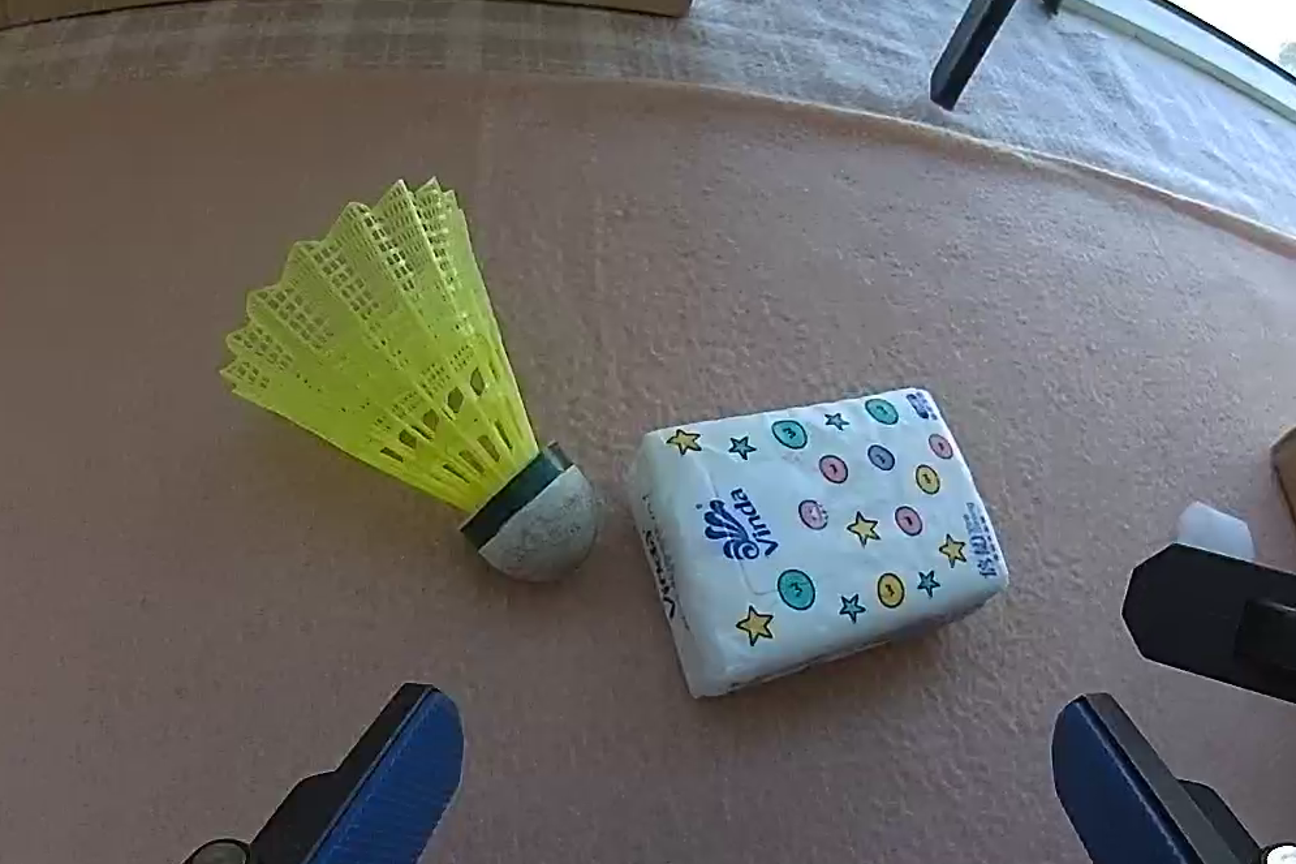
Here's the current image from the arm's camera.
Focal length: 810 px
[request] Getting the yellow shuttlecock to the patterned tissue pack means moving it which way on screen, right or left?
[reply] Right.
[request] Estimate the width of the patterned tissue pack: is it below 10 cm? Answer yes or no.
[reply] Yes.
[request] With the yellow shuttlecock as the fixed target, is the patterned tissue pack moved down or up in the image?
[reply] Up.
